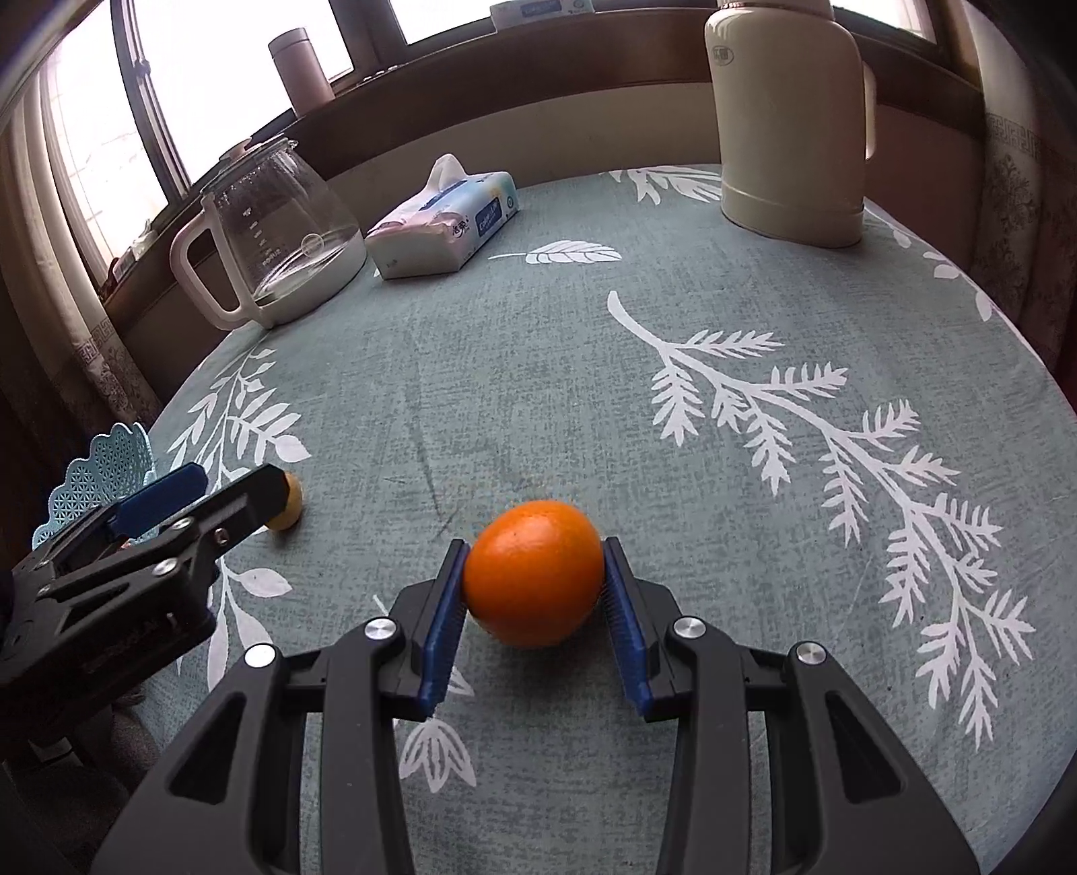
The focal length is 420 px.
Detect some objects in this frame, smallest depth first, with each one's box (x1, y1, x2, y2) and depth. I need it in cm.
tissue pack: [366, 155, 518, 279], 28.2 cm
glass kettle: [170, 135, 366, 330], 33.4 cm

